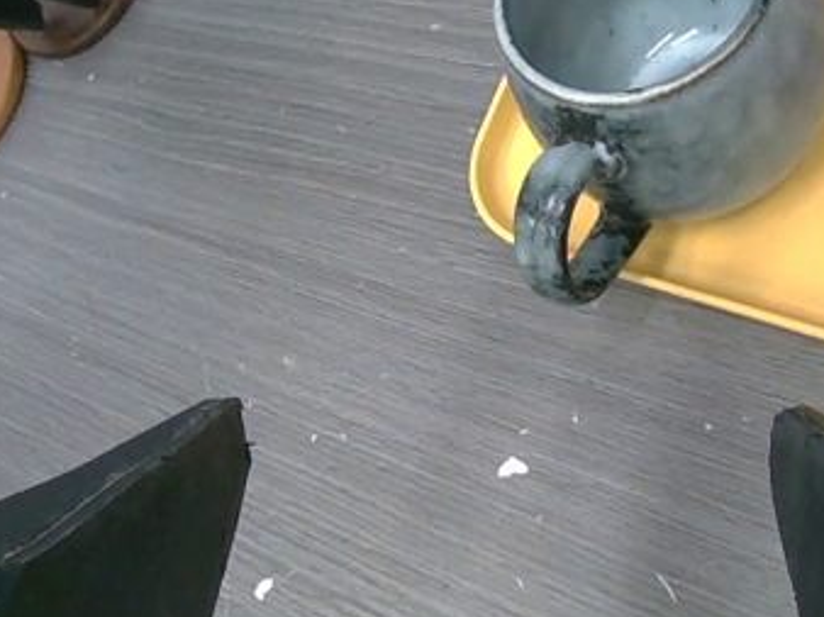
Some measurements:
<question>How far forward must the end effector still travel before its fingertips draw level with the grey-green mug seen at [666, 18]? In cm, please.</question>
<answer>About 20 centimetres.</answer>
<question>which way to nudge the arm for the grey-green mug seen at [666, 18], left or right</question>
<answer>That's right.</answer>
